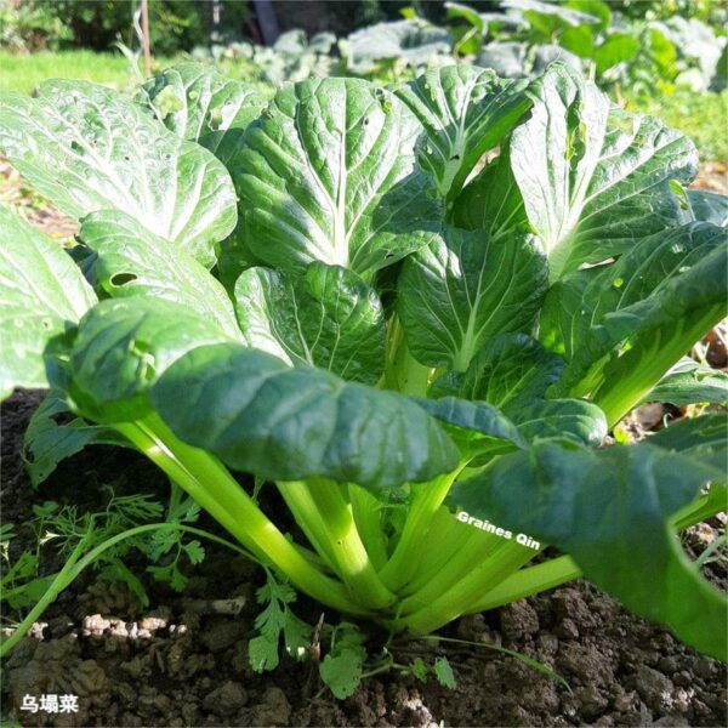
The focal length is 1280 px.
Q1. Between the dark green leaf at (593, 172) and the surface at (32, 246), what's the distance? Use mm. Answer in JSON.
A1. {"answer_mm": 307}

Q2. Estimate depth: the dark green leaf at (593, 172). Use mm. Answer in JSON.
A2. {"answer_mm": 689}

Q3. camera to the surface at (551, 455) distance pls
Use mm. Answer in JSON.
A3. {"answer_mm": 466}

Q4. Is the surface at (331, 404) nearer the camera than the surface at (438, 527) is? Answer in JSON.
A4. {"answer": true}

